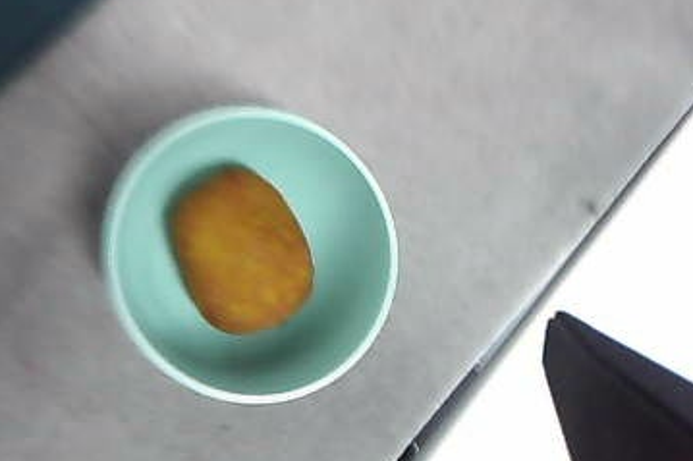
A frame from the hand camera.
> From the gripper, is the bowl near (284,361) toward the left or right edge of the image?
right
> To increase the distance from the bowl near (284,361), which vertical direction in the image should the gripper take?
up
